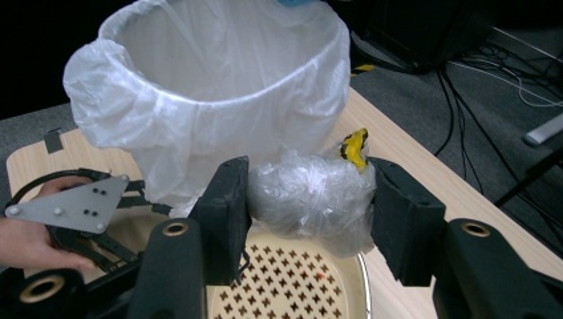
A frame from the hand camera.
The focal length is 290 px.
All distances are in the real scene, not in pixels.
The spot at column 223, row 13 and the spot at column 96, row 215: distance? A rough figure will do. Approximately 26 centimetres.
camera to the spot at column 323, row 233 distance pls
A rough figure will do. Approximately 9 centimetres.
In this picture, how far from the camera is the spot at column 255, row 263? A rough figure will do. Approximately 27 centimetres.
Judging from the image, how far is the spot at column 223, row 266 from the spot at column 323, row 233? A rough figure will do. Approximately 3 centimetres.
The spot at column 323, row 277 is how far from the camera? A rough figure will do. Approximately 27 centimetres.
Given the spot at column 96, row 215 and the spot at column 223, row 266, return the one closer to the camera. The spot at column 223, row 266.
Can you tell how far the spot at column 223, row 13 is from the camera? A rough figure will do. Approximately 34 centimetres.
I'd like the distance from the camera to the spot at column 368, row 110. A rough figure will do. Approximately 56 centimetres.
